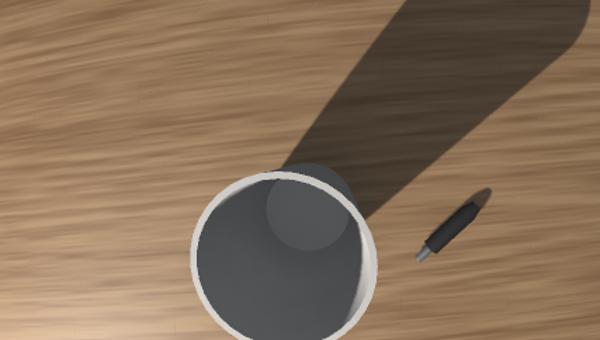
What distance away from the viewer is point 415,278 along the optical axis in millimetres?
356

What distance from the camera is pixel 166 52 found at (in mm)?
353

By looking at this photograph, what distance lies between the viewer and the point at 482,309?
35.4 centimetres

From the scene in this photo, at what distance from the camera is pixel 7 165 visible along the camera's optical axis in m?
0.377

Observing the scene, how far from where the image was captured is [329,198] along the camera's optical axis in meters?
0.350

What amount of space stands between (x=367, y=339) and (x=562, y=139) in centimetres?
17.9

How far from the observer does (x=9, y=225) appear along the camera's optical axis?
1.260ft

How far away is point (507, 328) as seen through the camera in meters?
0.354

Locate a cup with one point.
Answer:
(284, 259)

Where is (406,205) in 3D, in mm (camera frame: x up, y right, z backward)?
(-22, 65, -349)

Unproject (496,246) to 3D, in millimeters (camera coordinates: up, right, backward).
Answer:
(-48, 123, -347)

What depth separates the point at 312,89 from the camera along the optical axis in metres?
0.346

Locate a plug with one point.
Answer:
(448, 231)
